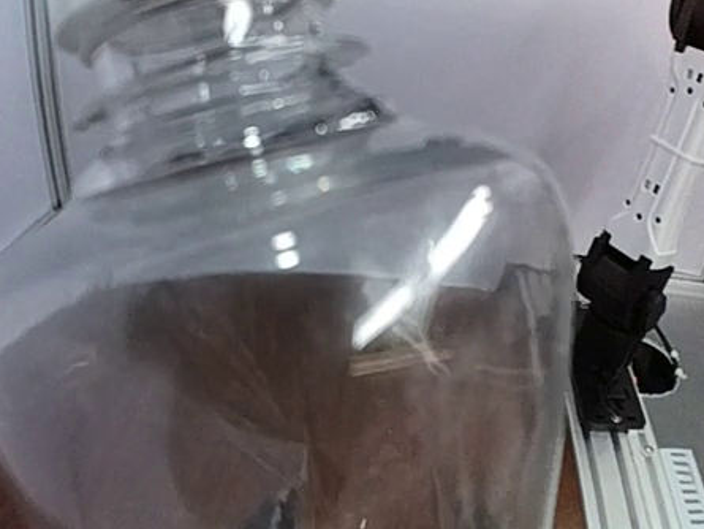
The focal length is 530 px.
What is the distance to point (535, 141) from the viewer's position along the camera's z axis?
63.7 centimetres

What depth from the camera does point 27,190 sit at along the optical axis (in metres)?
0.69

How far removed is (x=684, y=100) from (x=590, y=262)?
0.567 ft

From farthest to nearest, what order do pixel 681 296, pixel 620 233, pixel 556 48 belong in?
pixel 681 296 → pixel 556 48 → pixel 620 233

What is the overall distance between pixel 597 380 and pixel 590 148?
30.7 centimetres

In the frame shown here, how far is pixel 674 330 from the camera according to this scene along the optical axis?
584 millimetres

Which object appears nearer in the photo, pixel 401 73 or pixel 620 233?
pixel 620 233

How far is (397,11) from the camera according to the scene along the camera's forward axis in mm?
568

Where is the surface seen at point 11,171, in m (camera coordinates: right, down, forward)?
(-0.483, -0.126, 0.643)

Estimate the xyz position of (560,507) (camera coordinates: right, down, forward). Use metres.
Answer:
(0.170, 0.202, 0.386)

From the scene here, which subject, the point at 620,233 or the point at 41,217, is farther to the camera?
the point at 41,217

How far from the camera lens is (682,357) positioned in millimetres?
543

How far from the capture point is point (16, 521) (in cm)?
33.2

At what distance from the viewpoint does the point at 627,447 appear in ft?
1.43

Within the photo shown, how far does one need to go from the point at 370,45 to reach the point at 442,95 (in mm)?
106

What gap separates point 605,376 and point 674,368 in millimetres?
106

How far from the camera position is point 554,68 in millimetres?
581

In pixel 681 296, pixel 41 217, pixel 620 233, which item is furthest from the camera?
pixel 41 217

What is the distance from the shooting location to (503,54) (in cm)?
58.1

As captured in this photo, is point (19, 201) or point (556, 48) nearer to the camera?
point (556, 48)

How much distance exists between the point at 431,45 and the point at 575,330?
36.9cm

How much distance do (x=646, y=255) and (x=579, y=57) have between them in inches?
11.28

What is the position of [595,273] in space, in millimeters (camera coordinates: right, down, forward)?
(227, 10, 462)
